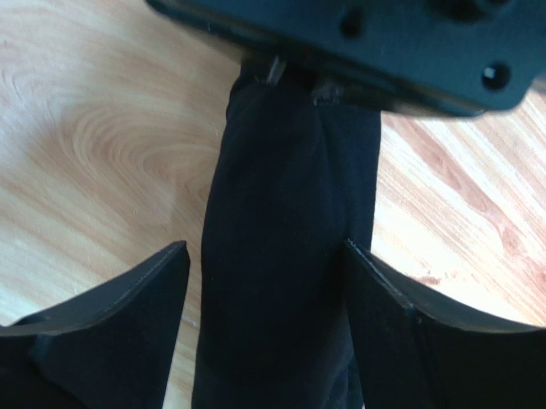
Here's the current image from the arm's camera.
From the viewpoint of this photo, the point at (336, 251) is 14.0 cm away.
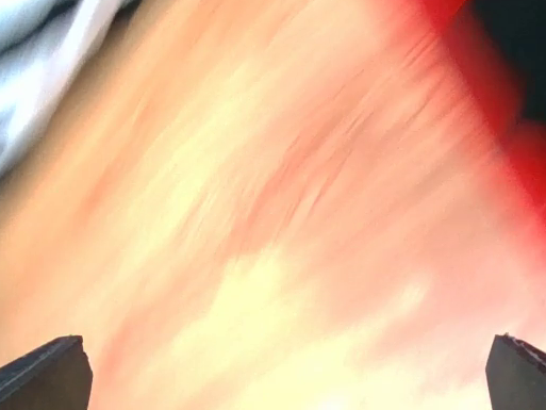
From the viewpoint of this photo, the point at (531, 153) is 27.3 cm away.
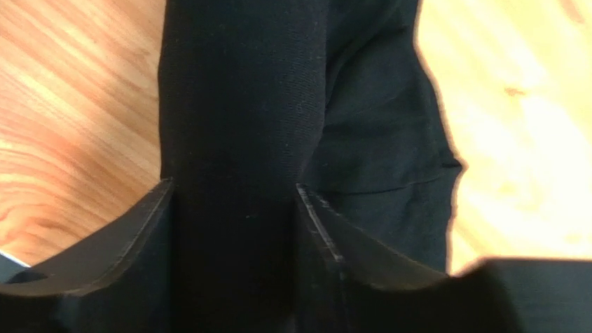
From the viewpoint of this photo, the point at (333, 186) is 20.1 cm away.
